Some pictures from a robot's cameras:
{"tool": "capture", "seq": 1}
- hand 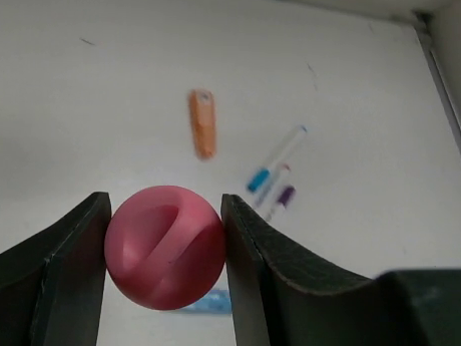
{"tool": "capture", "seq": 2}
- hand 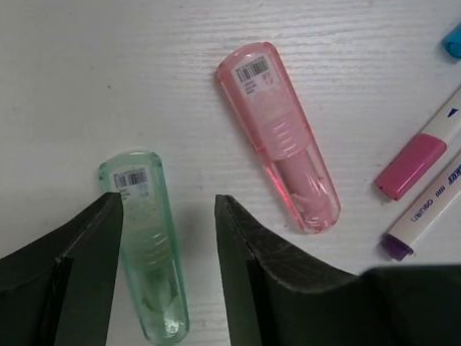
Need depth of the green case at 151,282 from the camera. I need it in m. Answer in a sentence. I'd say 0.168 metres.
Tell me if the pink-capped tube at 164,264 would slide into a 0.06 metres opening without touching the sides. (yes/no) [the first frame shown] Yes
